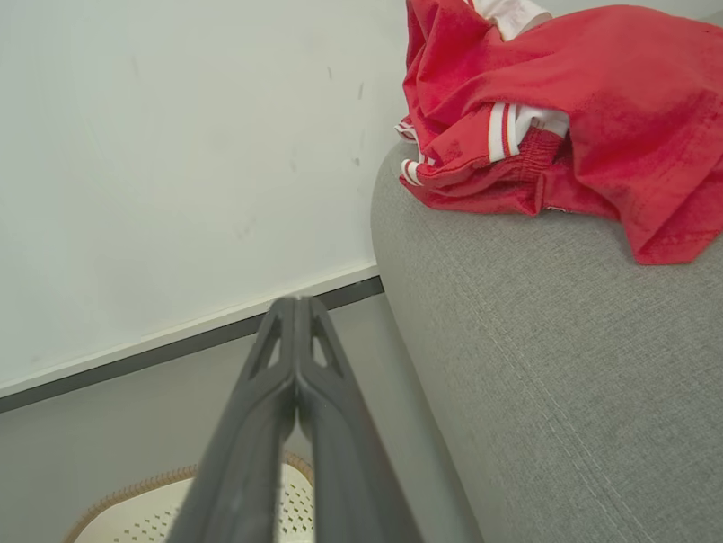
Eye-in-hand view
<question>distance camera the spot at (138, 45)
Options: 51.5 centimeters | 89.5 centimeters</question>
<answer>51.5 centimeters</answer>
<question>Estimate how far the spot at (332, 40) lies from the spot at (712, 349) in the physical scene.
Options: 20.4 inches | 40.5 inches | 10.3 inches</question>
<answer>20.4 inches</answer>
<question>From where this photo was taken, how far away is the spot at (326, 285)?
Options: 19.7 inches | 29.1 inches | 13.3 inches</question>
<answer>29.1 inches</answer>
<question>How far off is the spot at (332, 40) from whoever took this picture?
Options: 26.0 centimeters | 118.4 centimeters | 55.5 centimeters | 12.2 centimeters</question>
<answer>55.5 centimeters</answer>
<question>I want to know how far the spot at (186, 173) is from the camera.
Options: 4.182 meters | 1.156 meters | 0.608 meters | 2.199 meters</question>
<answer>0.608 meters</answer>
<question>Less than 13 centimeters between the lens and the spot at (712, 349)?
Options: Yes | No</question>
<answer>No</answer>
